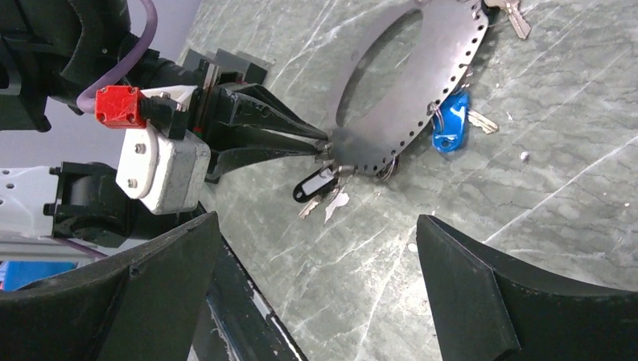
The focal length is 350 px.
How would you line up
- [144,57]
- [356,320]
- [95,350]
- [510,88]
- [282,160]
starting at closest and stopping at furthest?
1. [95,350]
2. [510,88]
3. [144,57]
4. [356,320]
5. [282,160]

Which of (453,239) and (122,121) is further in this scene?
(122,121)

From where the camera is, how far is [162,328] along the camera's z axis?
0.325 ft

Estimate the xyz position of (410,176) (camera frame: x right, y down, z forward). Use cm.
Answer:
(6.9, -0.3, 26.1)

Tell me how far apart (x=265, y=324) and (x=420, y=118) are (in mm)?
239

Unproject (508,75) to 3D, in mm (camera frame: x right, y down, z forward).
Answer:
(126, -70, 225)

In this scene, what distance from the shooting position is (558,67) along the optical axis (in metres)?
0.205

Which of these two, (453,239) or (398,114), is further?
(398,114)

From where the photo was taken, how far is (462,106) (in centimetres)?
23.7

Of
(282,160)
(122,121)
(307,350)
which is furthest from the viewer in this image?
(282,160)

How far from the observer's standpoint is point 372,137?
0.922 feet

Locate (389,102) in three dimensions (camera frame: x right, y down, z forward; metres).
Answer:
(0.057, -0.062, 0.277)

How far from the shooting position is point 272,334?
329mm

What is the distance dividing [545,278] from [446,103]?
192 millimetres

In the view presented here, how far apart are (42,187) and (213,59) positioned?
0.253 m

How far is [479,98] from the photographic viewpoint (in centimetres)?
23.6

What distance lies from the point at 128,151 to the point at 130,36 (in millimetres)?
95

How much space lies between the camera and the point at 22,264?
75.9cm

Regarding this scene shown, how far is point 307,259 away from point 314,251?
0.010 m

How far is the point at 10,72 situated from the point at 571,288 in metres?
0.293

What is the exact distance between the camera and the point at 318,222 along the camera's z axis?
12.52 inches

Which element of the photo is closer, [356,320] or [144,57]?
[144,57]

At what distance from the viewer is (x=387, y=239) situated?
0.264 m
